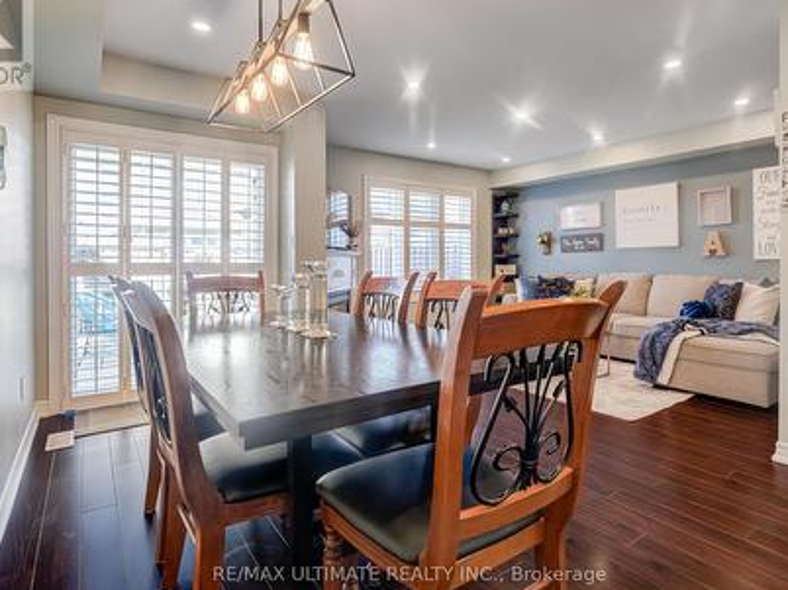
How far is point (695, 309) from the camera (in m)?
4.598
